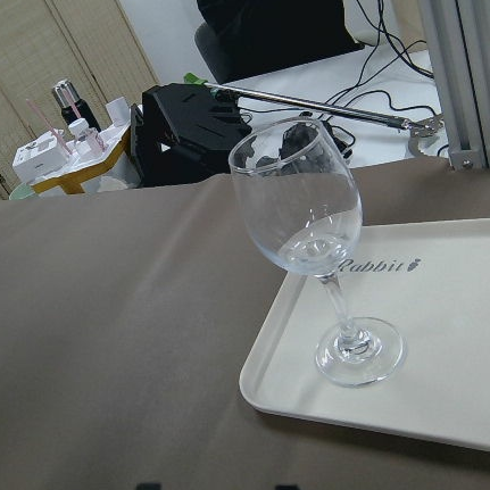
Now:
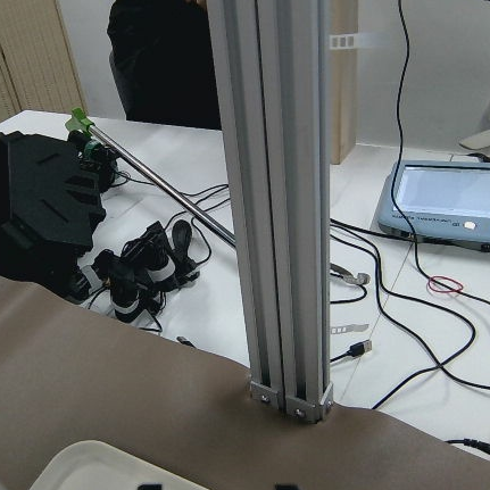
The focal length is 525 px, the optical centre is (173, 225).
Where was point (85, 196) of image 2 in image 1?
[229, 118]
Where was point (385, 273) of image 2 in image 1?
out of view
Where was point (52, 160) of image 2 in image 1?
[193, 98]
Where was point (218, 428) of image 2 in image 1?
[432, 195]
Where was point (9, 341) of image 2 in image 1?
[217, 211]
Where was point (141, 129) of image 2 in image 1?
[247, 81]
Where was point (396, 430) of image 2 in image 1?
out of view
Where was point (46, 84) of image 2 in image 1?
[134, 96]
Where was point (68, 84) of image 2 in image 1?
hidden
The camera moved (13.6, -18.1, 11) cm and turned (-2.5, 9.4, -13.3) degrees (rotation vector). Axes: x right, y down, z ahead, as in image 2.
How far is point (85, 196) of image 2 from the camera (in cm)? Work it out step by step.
In image 1: (229, 118)
Lens distortion: small
Without the rotation = (229, 118) rotated by (2.5, -9.4, 13.3) degrees = (169, 101)
Shift in y = 101 − 196 = -95 px
Pixels from centre = 101 − 225 = -124 px
Depth = (focal length × move down − pixels from centre × move ahead) ÷ shift = (525 × (-18.1) − (-124) × 11) ÷ (-95) = (-9502.5 − (-1364)) ÷ (-95) = -8138.5 ÷ (-95) = 85.7 cm
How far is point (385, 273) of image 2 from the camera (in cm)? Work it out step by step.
In image 1: out of view, so can't triangulate
Depth ≈ 75.1 cm
